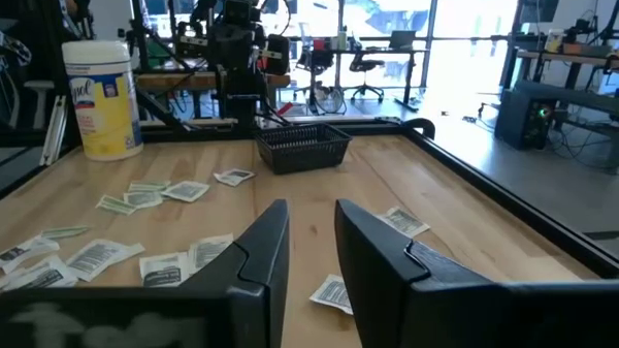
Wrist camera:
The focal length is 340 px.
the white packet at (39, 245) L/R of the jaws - Left
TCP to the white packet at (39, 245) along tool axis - 230 millimetres
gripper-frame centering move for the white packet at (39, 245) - Left 298 millimetres, then down 172 millimetres
